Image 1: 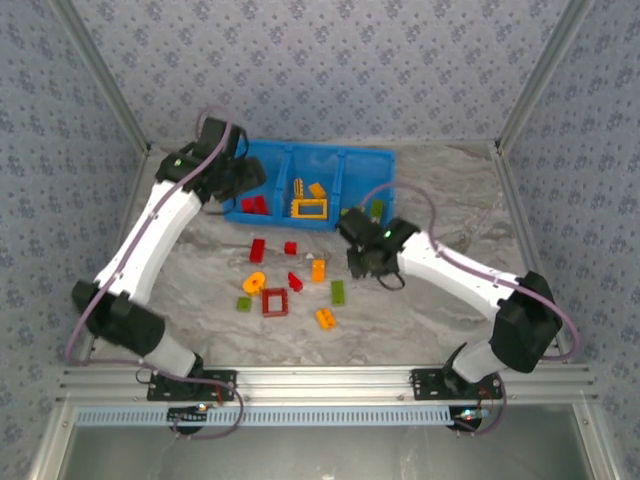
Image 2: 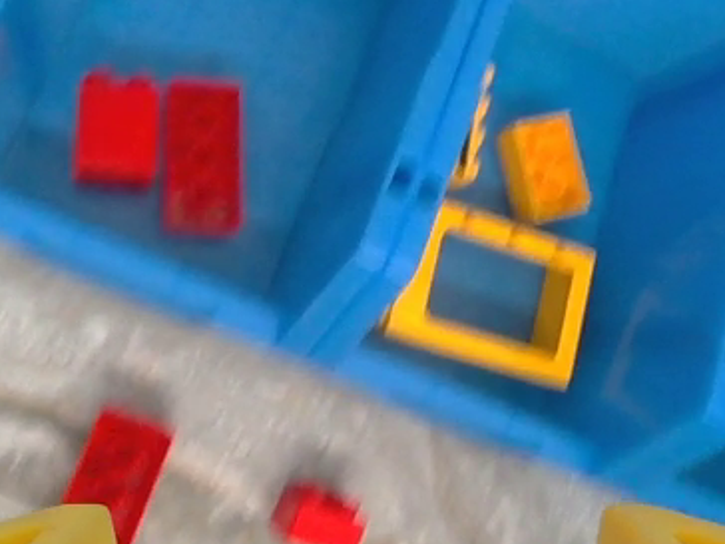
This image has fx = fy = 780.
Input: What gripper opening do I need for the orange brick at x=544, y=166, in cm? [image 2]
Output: 4.0 cm
